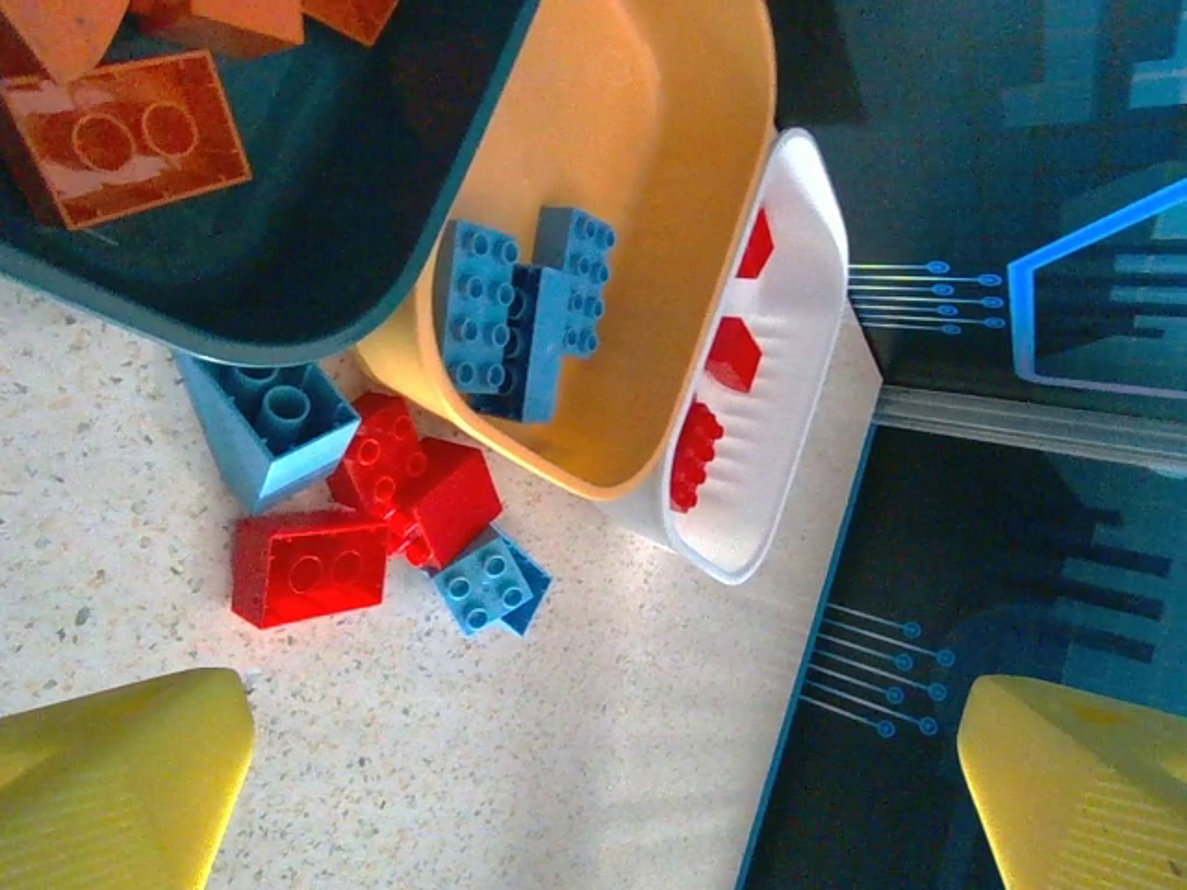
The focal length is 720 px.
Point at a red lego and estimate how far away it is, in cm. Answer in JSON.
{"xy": [303, 566], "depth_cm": 23.8}
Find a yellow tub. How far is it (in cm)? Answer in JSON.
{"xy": [637, 106], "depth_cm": 36.7}
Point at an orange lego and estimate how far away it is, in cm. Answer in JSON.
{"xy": [125, 139], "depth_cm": 17.1}
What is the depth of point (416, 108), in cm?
21.5
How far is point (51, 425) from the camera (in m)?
0.192
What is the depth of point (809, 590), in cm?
76.3
